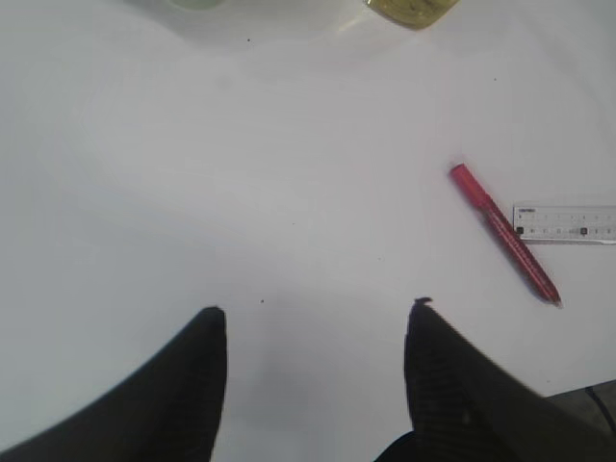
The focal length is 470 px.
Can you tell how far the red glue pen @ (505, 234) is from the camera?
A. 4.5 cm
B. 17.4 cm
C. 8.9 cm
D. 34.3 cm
D

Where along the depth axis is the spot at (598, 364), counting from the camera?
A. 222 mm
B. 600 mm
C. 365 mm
C

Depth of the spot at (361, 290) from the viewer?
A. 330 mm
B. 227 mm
A

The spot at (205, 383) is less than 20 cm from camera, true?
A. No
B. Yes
B

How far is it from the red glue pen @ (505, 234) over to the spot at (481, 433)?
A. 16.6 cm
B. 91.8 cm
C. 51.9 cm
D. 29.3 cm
D

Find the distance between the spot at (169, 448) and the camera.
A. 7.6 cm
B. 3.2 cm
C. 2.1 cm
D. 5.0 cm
A

